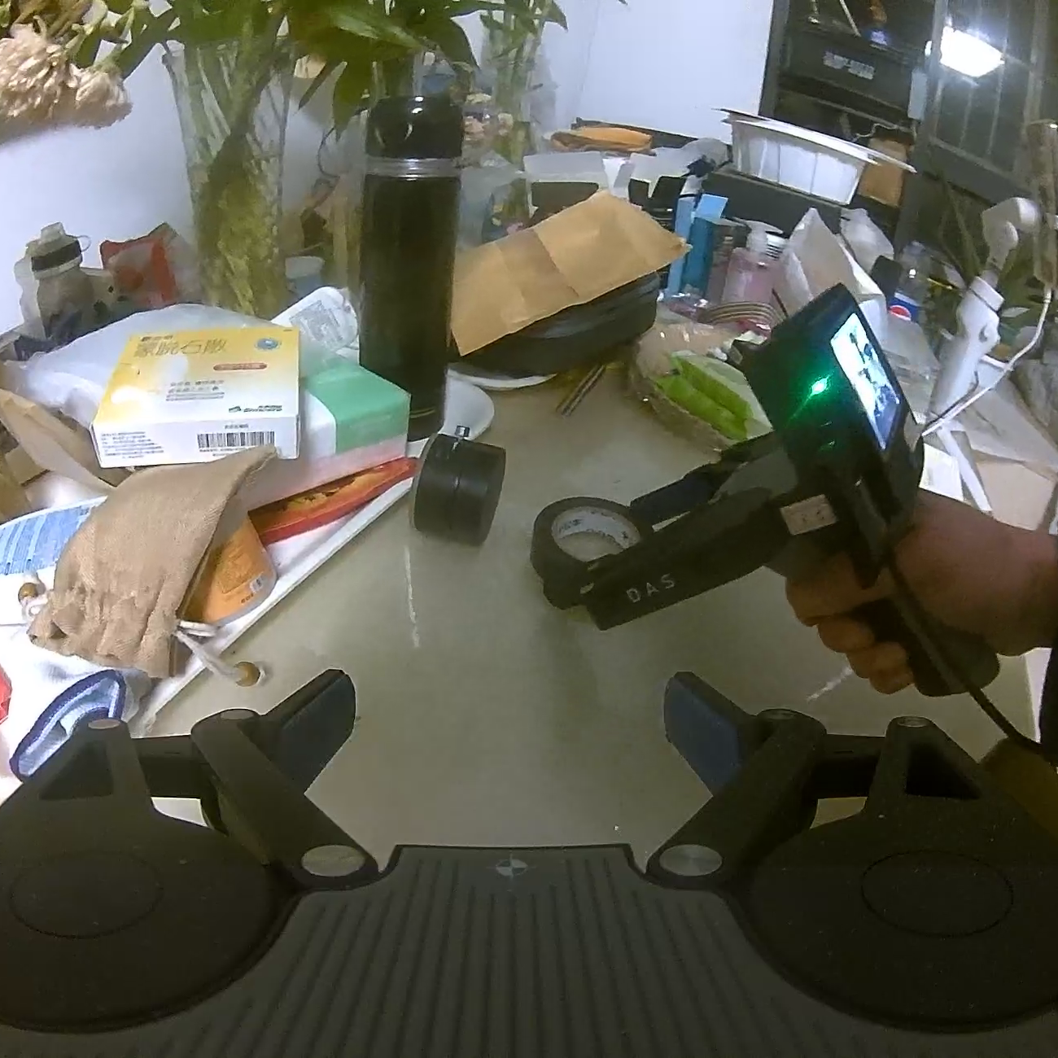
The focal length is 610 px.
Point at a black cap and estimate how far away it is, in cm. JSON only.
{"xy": [408, 126], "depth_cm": 29.0}
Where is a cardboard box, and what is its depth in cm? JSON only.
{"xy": [187, 395], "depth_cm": 27.4}
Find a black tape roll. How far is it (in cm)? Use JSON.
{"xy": [458, 479], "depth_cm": 32.0}
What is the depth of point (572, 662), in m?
0.296
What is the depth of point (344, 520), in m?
0.343
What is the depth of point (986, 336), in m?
0.429
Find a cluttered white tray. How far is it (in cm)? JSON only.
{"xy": [304, 553], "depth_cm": 31.7}
